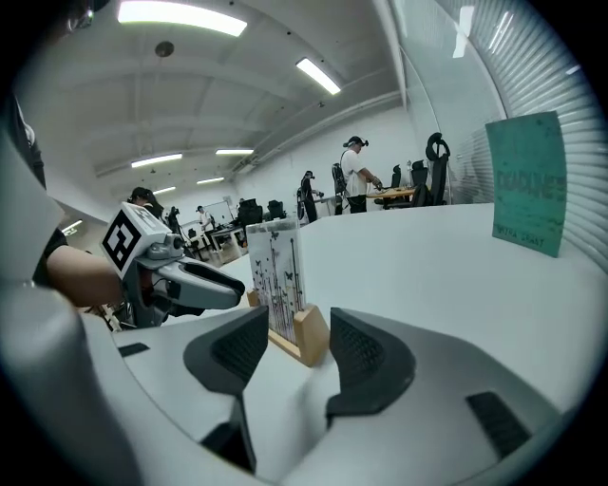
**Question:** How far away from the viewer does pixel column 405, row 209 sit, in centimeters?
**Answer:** The distance from the camera to pixel column 405, row 209 is 65.8cm.

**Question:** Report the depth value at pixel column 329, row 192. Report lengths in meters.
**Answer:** From where the picture was taken, pixel column 329, row 192 is about 4.571m away.

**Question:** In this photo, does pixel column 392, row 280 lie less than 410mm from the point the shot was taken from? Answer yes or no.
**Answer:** yes

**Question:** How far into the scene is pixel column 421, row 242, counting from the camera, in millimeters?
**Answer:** Looking through the camera, pixel column 421, row 242 is about 309mm away.

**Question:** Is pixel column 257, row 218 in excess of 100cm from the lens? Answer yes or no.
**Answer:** yes

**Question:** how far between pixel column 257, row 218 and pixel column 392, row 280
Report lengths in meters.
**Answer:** A straight line from pixel column 257, row 218 to pixel column 392, row 280 would be 2.737m long.

